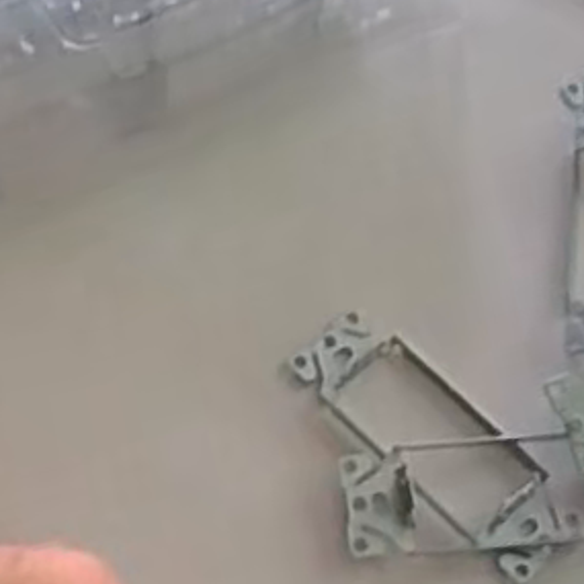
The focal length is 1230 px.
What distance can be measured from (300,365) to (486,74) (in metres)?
0.148

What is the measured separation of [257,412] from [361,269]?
0.065 meters

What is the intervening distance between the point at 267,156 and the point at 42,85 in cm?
8.9

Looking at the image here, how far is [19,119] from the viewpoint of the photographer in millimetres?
408

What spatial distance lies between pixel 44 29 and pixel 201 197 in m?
0.083

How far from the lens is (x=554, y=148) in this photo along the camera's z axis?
1.541 feet

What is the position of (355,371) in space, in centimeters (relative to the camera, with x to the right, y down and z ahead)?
(2.1, 2.7, 41.5)

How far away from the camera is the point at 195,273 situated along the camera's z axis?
429 mm

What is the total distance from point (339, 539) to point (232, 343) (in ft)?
0.254

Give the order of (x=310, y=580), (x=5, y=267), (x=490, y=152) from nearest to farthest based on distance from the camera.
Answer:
(x=310, y=580), (x=5, y=267), (x=490, y=152)

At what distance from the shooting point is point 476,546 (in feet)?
1.265

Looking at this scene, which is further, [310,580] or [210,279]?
[210,279]

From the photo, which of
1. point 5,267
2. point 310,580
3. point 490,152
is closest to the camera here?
point 310,580

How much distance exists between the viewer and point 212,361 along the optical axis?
16.36 inches

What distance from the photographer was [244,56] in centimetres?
44.8

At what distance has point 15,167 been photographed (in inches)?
16.49

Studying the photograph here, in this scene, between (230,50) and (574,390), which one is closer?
(574,390)

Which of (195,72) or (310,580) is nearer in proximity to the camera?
(310,580)

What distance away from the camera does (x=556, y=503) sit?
1.307 feet

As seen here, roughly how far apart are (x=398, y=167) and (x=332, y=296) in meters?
0.061

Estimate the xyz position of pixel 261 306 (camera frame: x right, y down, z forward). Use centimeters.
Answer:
(-1.1, 0.5, 42.6)

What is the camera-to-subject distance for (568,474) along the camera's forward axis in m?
0.402

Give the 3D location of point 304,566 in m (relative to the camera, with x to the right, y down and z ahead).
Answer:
(0.004, 0.087, 0.384)
